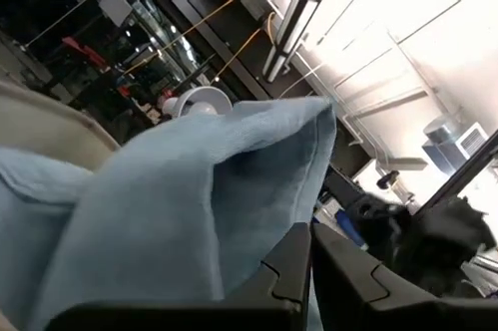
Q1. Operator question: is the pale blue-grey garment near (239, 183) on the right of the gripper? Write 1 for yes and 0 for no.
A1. 0

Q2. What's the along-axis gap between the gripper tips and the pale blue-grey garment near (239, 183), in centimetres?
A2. 5.3 cm.

